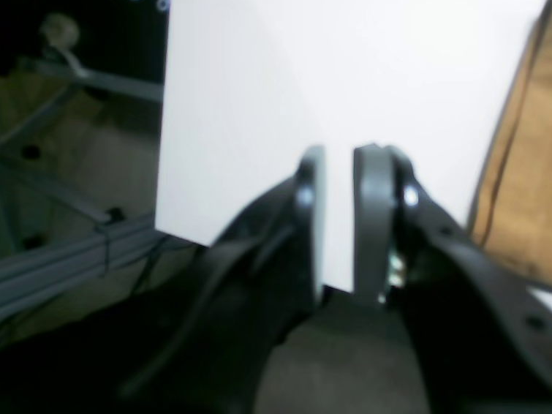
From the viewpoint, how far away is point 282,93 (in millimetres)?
234

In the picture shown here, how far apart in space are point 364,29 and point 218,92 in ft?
0.323

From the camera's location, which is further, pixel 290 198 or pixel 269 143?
pixel 269 143

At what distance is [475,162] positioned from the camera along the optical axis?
18.9cm

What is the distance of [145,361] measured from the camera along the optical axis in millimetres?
59

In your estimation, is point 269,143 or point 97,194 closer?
point 269,143

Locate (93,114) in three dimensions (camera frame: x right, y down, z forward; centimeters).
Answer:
(-51.8, -27.0, 125.1)

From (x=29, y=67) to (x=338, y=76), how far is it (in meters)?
0.854

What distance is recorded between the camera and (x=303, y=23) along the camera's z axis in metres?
0.219

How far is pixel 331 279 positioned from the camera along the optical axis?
245mm

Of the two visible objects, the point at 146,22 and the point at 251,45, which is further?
the point at 146,22

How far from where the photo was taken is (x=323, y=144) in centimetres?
22.8

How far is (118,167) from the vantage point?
1265mm

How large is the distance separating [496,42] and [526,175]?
0.066 meters

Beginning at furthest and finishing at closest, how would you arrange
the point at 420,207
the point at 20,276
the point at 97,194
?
the point at 97,194 → the point at 20,276 → the point at 420,207

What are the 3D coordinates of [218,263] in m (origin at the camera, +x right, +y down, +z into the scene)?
(-0.010, 0.011, 0.079)

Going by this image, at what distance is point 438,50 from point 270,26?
0.096m

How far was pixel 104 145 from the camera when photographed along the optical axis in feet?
4.146

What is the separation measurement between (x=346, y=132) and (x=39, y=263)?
50.0 cm

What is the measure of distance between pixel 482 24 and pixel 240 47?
0.136 meters

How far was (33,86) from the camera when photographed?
4.207ft

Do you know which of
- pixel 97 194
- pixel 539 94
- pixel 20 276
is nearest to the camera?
pixel 539 94

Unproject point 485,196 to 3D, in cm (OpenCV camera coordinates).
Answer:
(10.6, -0.5, 18.8)
